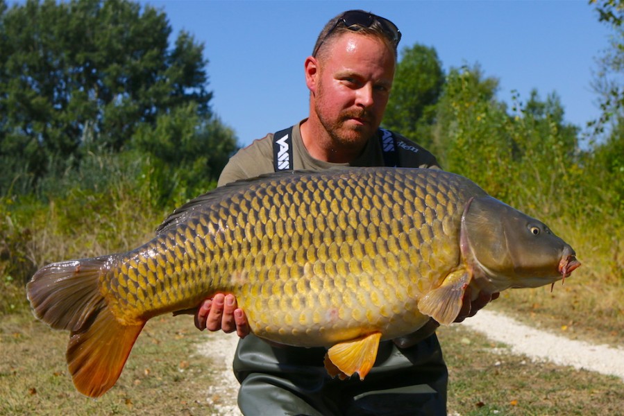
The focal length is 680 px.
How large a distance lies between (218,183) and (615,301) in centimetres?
498

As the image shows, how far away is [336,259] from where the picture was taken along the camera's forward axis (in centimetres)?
206

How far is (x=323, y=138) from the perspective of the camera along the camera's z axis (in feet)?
8.82

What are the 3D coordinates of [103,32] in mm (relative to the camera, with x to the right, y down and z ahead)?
(-8568, -7188, 27844)

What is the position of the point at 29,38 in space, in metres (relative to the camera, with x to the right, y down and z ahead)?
(-11.49, -6.90, 27.61)

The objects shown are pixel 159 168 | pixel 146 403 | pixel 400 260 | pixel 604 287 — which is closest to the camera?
pixel 400 260

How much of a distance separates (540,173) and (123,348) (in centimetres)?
817

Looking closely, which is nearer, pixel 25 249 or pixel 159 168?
pixel 25 249

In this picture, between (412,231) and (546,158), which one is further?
(546,158)

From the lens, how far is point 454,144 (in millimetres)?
11742

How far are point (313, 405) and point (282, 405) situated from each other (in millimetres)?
130

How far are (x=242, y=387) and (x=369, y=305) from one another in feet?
2.96

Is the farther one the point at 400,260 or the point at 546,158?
the point at 546,158

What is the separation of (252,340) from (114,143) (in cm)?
2604

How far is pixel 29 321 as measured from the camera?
20.1ft

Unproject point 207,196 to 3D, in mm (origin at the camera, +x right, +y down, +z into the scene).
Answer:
(-353, -39, 2299)

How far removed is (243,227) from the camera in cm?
210

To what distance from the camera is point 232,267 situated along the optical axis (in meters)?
2.10

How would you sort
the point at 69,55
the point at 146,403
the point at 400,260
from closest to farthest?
1. the point at 400,260
2. the point at 146,403
3. the point at 69,55

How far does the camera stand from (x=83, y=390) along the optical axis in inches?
84.5

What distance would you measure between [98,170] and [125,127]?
1679 cm

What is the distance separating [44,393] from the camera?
13.2ft

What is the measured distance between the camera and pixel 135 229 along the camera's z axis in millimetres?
8133
